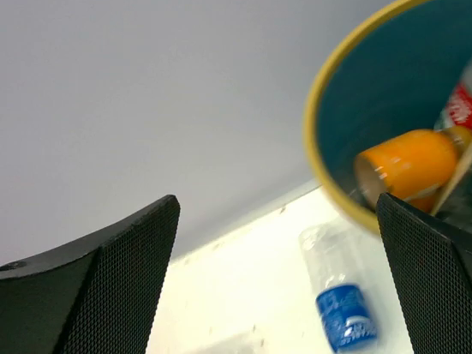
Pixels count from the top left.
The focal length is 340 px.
Measured from the fingertips, the orange bottle is 208 millimeters away.
Projected onto the approach axis, the distance from the fingertips to the bin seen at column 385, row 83 comes to 212 millimeters.
Compared with the jaws, the bin is off to the right.
